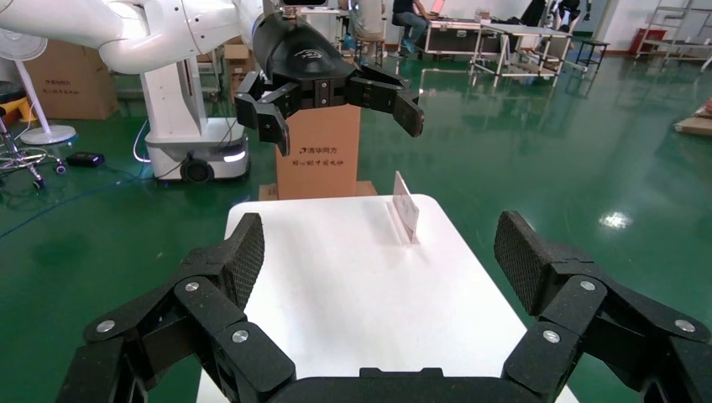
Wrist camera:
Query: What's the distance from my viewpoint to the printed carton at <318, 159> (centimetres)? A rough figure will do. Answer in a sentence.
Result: The camera is separated from the printed carton at <318, 159> by 171 centimetres.
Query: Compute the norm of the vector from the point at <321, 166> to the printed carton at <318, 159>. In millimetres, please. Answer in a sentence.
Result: Going straight from the point at <321, 166> to the printed carton at <318, 159> covers 38 millimetres.
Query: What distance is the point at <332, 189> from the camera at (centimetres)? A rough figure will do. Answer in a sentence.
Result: The range from the camera to the point at <332, 189> is 181 centimetres.
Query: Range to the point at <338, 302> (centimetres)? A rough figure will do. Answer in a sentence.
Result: The distance between the lens and the point at <338, 302> is 69 centimetres.
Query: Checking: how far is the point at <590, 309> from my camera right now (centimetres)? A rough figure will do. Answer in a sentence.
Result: From the viewpoint of this photo, the point at <590, 309> is 9 centimetres away.
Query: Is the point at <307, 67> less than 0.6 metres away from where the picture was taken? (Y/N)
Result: Y
